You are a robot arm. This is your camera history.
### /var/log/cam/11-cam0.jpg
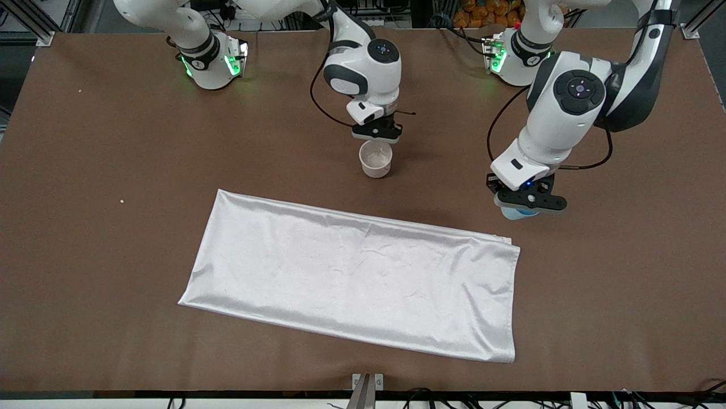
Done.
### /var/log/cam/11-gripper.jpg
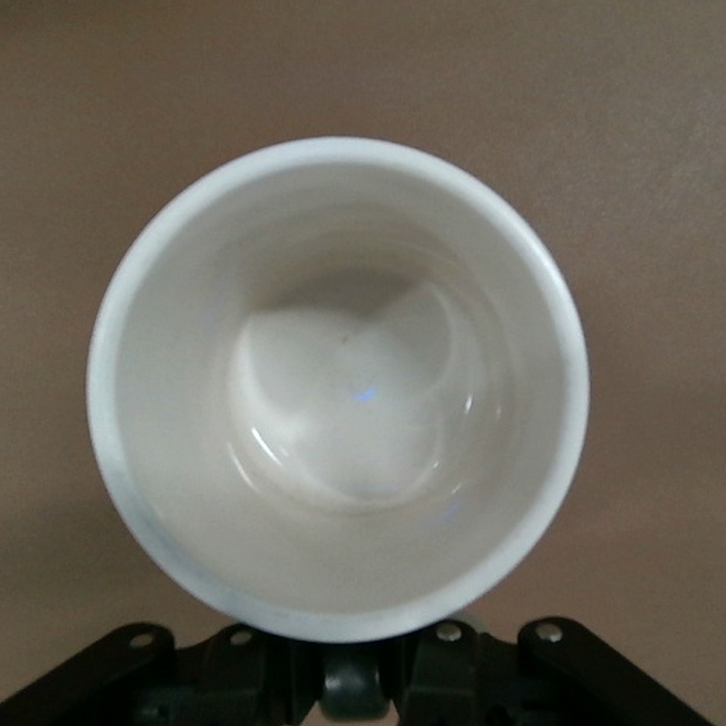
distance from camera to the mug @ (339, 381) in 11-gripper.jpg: 17.6 cm
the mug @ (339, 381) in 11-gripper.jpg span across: 9.3 cm
